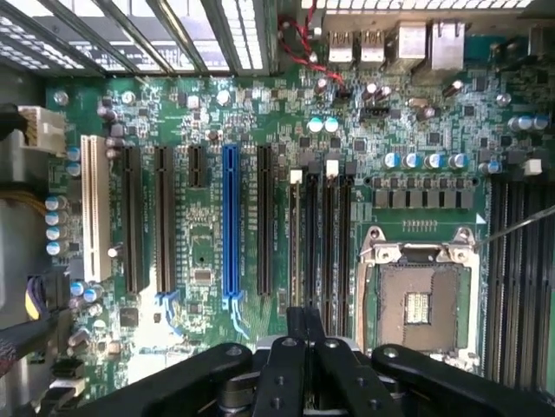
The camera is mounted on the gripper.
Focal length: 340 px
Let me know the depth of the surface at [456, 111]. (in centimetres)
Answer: 20.6 cm
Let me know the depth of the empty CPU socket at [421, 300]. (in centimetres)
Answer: 21.1 cm
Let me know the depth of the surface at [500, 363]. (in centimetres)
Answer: 21.4 cm
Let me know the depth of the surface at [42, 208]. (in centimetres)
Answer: 20.5 cm
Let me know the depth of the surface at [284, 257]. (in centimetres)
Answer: 21.2 cm
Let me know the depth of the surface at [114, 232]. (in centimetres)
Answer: 21.1 cm
